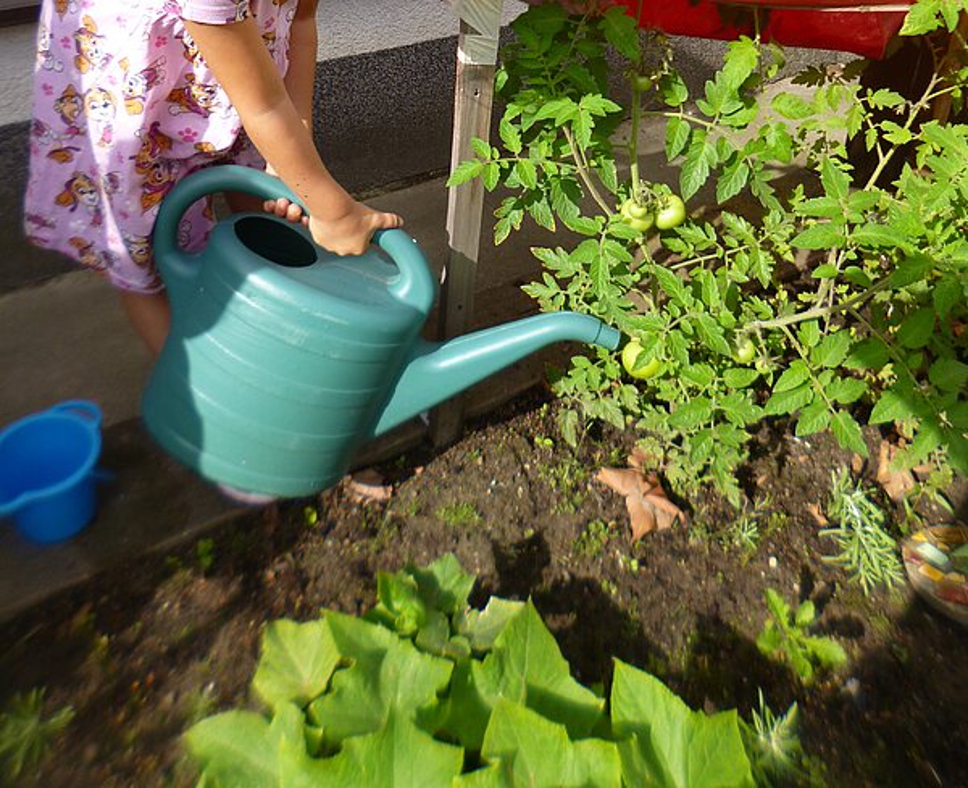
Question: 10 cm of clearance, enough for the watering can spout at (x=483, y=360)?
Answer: Yes

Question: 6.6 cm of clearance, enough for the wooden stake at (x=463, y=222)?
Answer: Yes

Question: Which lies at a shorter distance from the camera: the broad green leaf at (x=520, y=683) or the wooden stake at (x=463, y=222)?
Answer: broad green leaf

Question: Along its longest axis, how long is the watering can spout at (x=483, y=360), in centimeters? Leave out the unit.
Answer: 27.4

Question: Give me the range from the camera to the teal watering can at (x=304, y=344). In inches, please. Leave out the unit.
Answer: 46.3

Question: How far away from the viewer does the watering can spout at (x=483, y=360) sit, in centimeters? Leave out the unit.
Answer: 127.2

